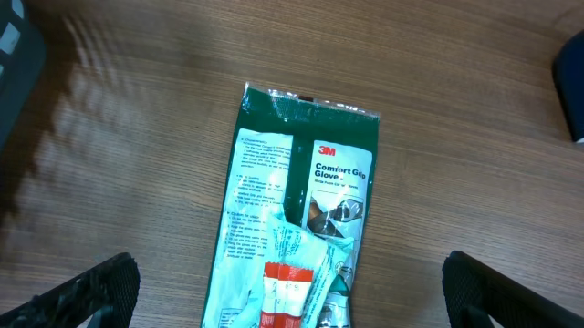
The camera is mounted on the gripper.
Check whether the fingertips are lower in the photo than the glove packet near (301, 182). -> Yes.
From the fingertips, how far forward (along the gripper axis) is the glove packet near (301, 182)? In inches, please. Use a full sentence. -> Only counting the approach direction, the glove packet is forward of the fingertip plane by 6 inches.
